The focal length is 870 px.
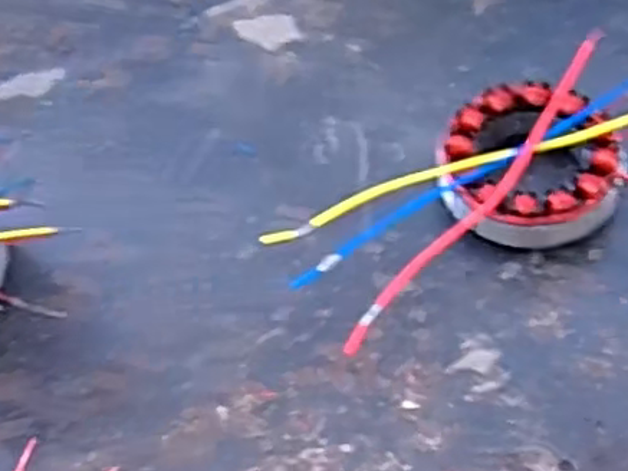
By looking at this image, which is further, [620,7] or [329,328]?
[620,7]

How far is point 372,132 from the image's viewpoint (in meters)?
0.471

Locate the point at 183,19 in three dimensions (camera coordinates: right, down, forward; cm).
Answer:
(-8.0, -13.3, 54.0)

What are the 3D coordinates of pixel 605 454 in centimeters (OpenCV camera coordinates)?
(12.0, 9.1, 35.3)

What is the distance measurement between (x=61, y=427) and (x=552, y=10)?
0.355 m

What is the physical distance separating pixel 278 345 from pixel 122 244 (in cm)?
10.3

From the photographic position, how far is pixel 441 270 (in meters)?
0.415

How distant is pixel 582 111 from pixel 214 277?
7.79 inches

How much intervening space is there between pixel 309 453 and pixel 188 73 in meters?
0.247

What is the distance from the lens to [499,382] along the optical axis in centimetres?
37.8

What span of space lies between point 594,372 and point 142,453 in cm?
19.9

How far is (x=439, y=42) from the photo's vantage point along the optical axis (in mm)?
503

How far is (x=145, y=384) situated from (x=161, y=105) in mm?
177

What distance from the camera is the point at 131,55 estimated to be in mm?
526

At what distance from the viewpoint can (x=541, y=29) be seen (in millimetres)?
503

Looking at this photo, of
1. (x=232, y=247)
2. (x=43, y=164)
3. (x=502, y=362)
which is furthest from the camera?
(x=43, y=164)

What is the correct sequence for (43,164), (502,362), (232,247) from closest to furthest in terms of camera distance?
(502,362)
(232,247)
(43,164)

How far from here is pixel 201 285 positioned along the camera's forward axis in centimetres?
42.5

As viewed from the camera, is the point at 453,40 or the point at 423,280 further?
the point at 453,40

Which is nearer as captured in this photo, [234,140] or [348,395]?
[348,395]

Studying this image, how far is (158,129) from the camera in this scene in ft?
1.611

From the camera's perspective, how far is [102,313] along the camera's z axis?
0.420 meters

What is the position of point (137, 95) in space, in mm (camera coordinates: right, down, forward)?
(-102, -81, 508)
